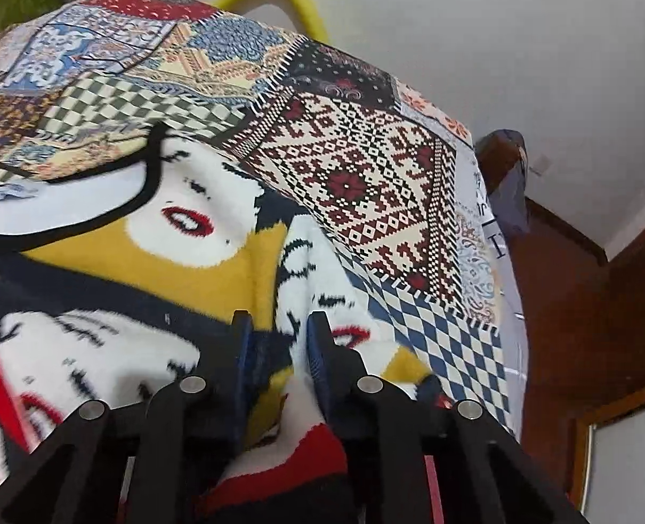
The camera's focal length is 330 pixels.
- The bedspread at (365, 167) is less than 6.1 inches from camera, true? (yes/no)
- no
- Pick the nearer of the surface at (539, 93) and the surface at (465, 140).
- I'd say the surface at (465, 140).
- Q: distance between the bedspread at (365, 167) and the surface at (465, 140)?
- 8.2 inches
